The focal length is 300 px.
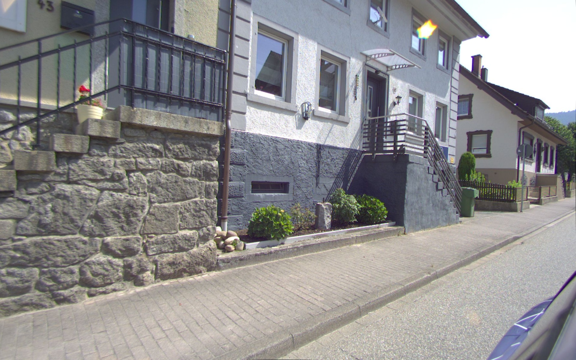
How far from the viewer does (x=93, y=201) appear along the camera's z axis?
3.11m

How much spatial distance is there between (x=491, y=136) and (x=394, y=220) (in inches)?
603

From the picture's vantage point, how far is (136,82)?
3338 millimetres

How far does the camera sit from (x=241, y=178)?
5649 millimetres

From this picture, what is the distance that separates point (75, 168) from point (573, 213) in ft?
60.8

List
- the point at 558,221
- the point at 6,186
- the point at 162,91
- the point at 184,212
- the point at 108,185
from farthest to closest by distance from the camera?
the point at 558,221, the point at 184,212, the point at 162,91, the point at 108,185, the point at 6,186

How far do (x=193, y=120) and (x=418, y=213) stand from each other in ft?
19.9

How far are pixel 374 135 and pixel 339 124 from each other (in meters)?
1.02

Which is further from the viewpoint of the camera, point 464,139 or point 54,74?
point 464,139

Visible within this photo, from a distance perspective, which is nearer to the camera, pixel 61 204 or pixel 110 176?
pixel 61 204

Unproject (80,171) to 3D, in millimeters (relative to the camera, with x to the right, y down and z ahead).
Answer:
(-2076, -52, 3036)

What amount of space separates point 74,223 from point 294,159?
4207 millimetres

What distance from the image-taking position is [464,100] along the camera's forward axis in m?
20.0

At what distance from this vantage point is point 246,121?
18.8 ft

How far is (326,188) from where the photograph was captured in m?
7.13

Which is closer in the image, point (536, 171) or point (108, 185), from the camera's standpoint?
point (108, 185)

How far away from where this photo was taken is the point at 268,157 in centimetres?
605

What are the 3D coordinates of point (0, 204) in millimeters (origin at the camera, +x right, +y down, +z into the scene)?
(-2537, 237, 2664)

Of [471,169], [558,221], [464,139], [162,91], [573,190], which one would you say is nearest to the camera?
[162,91]

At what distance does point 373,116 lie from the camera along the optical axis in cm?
794

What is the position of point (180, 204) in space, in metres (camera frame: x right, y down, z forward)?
(-1.30, 0.33, 3.71)

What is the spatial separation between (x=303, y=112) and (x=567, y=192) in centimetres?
2493

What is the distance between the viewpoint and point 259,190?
6.14 metres
